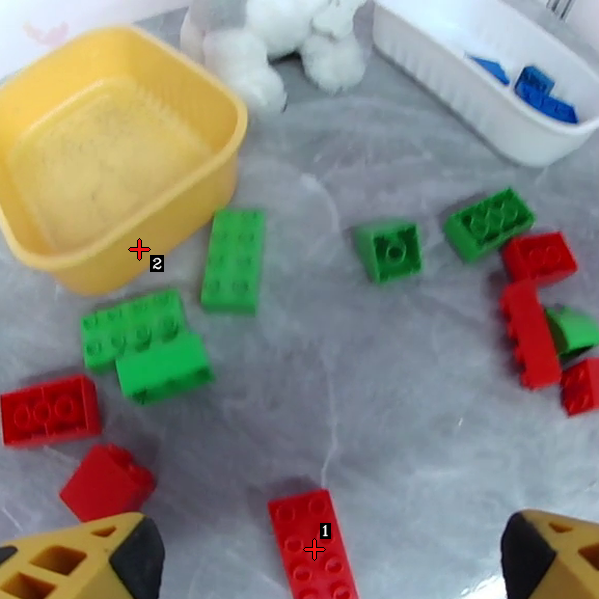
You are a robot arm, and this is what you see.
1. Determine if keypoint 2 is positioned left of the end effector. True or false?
True
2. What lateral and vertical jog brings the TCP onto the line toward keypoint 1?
Approximately 1.2cm left and 10.1cm down.
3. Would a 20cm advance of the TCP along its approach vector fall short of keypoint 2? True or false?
False
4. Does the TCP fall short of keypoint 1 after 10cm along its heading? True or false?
False
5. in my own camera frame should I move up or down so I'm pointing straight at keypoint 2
Shift up, then it points at keypoint 2.
